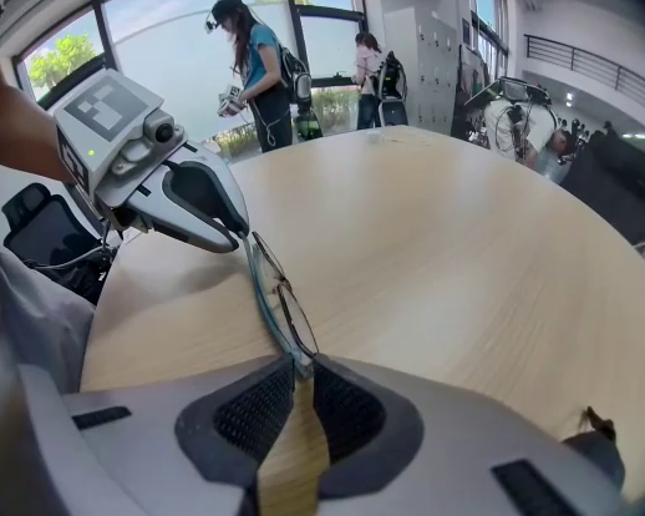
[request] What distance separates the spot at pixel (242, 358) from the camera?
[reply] 12.9 cm.
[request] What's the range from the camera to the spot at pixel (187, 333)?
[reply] 14.3 cm.
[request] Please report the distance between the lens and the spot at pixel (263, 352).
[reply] 13.4 cm.
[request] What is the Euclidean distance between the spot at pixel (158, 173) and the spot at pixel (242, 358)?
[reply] 18.0 cm.
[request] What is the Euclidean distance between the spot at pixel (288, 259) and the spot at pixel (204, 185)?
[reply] 11.8 cm.
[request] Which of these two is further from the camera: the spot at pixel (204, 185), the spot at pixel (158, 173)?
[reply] The spot at pixel (204, 185).
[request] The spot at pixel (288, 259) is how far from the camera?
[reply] 20.2 cm.
